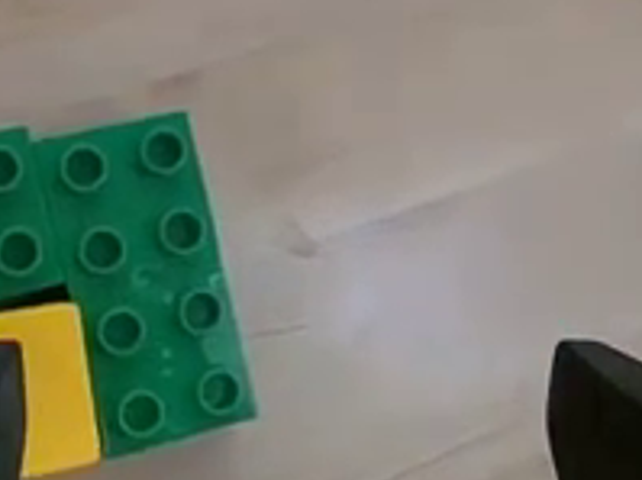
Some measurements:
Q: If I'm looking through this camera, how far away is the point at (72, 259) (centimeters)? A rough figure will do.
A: 20cm from the camera.
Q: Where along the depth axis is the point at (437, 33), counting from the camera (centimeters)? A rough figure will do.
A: Depth: 25cm.
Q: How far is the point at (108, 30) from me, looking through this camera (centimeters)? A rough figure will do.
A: Roughly 22cm from the viewpoint.
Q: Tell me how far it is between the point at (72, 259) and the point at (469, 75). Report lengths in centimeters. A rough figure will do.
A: The distance is about 11cm.
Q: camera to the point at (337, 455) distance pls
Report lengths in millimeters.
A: 239mm.
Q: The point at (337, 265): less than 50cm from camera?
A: Yes
